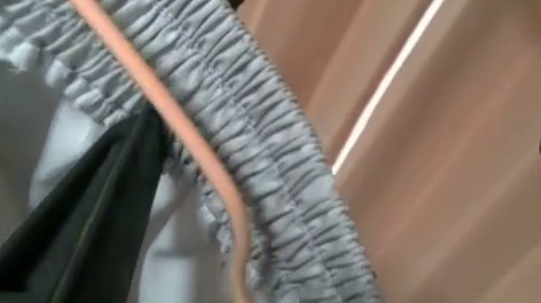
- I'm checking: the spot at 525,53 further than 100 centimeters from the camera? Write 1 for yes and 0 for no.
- 0
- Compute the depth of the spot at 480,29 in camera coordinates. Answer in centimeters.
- 54.6 centimeters
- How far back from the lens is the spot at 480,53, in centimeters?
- 55.5 centimeters
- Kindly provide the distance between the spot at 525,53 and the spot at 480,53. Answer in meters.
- 0.050 meters
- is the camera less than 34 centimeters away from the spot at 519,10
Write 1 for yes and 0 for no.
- 0
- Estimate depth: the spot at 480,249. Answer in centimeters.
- 64.6 centimeters
